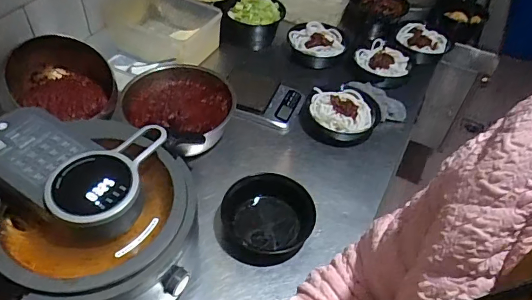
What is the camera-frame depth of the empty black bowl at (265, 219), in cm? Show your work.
Edges: (214, 219), (316, 219)
Actual span across the view ≈ 19.3 cm
Span in pixels = 316 - 214 = 102 px
Focal length ≈ 430 px
Distance from the camera = focal length · actual span / span in pixels = 430 · 19.3 / 102 = 81.4 cm
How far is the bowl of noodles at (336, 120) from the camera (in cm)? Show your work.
Edges: (300, 115), (380, 115)
Actual span across the view ≈ 19.1 cm
Span in pixels = 380 - 300 = 80 px
Distance from the camera = focal length · actual span / span in pixels = 430 · 19.1 / 80 = 102.7 cm
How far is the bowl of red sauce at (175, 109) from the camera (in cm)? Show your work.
Edges: (129, 81), (222, 136)
Actual span across the view ≈ 24.7 cm
Span in pixels = √((222 - 129)² + (136 - 81)²) = 108 px
Distance from the camera = focal length · actual span / span in pixels = 430 · 24.7 / 108 = 98.3 cm
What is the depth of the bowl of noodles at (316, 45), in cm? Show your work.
Edges: (287, 41), (346, 41)
Actual span across the view ≈ 16.3 cm
Span in pixels = 346 - 287 = 59 px
Distance from the camera = focal length · actual span / span in pixels = 430 · 16.3 / 59 = 118.8 cm
